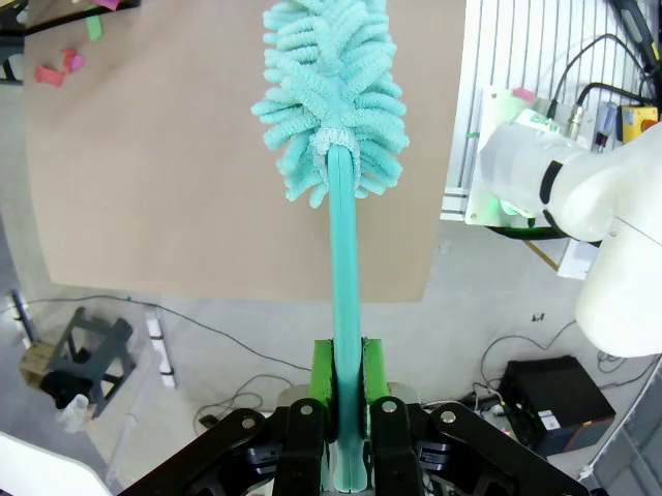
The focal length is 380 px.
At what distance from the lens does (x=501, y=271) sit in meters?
1.51

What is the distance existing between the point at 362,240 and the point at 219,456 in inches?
16.40

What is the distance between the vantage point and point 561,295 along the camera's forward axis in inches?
62.42

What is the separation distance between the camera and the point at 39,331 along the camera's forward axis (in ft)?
5.20

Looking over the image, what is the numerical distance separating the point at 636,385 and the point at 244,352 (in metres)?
2.72

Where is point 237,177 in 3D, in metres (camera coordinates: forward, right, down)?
(0.442, -0.122, -0.094)

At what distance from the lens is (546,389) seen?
5.132 ft

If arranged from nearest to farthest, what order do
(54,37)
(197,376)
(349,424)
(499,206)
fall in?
1. (349,424)
2. (54,37)
3. (499,206)
4. (197,376)

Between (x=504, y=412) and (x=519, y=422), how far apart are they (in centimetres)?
18.2

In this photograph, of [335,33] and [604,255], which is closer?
[335,33]

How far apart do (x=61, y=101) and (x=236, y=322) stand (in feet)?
4.27

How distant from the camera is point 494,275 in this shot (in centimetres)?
151.5

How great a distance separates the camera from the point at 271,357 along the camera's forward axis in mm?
1659

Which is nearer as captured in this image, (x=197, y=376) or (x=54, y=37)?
(x=54, y=37)

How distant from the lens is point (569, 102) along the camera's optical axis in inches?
21.07

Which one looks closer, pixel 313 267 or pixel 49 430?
pixel 313 267

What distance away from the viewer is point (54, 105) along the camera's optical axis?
37.8 cm

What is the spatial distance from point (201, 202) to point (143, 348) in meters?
1.50

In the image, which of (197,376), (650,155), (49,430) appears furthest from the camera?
(49,430)

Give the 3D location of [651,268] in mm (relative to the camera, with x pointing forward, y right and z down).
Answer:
(248, 276, 12)

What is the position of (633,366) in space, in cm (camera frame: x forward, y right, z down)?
(190.9, 202.3, 76.5)

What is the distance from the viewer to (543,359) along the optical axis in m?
1.76

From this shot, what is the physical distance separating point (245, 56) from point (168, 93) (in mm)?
104
